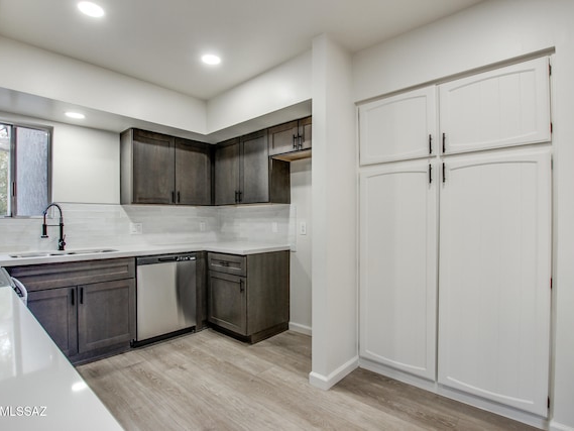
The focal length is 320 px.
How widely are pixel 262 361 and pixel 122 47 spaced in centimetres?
273

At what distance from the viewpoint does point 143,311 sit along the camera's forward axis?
9.53ft

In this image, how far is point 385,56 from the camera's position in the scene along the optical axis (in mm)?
2362

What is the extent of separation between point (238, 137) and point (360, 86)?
1.51 m

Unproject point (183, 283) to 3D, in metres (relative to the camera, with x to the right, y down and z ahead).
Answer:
(-1.05, 0.68, 3.19)

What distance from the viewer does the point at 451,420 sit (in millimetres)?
1897

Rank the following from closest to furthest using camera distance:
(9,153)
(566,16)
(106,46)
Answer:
(566,16) < (106,46) < (9,153)

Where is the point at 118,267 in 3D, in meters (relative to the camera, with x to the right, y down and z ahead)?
(-1.49, 0.46, 2.78)

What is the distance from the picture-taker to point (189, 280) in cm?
324

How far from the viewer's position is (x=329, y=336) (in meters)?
2.28

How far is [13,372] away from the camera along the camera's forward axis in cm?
58

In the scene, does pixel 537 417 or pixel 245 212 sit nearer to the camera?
pixel 537 417

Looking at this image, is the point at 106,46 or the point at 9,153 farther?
the point at 9,153

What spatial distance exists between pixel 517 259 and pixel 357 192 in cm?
112

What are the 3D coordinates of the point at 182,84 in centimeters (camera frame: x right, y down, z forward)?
(-102, -127, 307)

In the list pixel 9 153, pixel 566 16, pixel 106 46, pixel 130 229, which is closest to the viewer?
pixel 566 16

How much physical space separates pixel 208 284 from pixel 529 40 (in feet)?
10.5

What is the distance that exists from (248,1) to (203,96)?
1.58 metres

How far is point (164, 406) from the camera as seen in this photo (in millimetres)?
2007

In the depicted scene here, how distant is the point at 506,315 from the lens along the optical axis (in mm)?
1916

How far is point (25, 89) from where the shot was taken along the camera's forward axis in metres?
2.30

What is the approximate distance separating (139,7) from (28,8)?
69 cm
